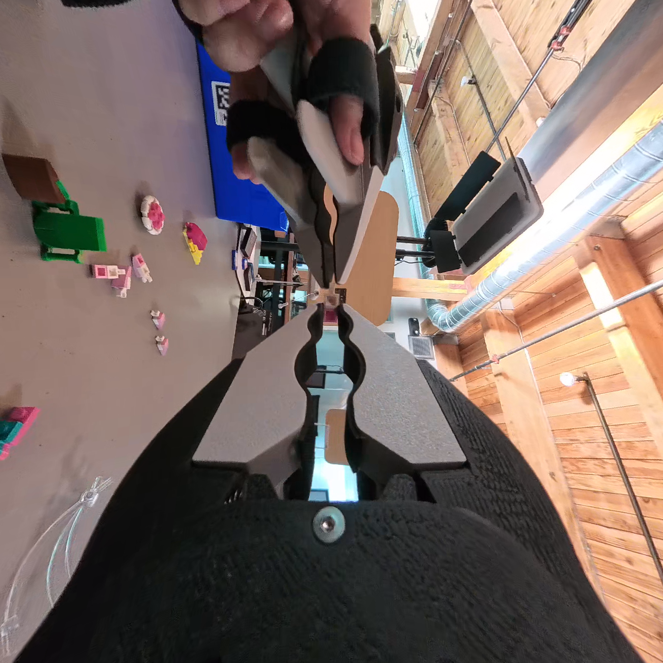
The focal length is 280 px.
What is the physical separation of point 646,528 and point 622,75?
9.699ft

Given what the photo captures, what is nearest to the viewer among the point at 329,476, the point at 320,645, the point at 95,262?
the point at 320,645

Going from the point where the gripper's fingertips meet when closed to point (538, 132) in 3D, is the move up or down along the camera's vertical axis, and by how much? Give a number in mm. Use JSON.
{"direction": "up", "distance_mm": 1344}

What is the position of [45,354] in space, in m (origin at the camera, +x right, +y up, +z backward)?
(-0.142, -0.011, -0.138)

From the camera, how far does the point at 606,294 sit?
2.07 meters

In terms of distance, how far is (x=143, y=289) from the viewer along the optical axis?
22.4 centimetres

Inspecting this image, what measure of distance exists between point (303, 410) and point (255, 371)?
2.4 centimetres

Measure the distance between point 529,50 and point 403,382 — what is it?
17.333 feet

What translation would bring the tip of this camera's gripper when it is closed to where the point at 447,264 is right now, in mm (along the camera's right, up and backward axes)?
(381, 205, -758)

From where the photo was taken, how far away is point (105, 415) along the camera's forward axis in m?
0.18

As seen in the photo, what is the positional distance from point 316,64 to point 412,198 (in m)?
5.16

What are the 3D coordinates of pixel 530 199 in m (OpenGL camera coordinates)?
(0.481, 0.318, -0.671)

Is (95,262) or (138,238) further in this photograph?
(138,238)

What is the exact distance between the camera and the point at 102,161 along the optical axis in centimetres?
17.1

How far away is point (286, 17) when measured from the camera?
0.11 meters

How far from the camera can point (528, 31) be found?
3.38 meters

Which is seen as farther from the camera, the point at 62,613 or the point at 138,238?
the point at 138,238

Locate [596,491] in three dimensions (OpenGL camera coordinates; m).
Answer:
(2.318, -1.399, -2.436)

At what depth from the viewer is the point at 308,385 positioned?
2759 millimetres

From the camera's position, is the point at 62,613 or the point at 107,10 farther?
the point at 107,10

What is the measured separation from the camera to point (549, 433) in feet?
9.34

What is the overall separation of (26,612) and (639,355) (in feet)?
9.21

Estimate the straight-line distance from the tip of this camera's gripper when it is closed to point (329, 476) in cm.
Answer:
400.2

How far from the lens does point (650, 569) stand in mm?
2050

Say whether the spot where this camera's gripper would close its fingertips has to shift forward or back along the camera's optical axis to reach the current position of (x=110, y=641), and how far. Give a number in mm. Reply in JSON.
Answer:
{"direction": "back", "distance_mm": 115}

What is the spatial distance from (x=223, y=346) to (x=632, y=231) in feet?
10.70

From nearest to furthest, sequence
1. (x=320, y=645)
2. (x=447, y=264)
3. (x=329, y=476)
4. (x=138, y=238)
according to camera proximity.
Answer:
(x=320, y=645) < (x=138, y=238) < (x=447, y=264) < (x=329, y=476)
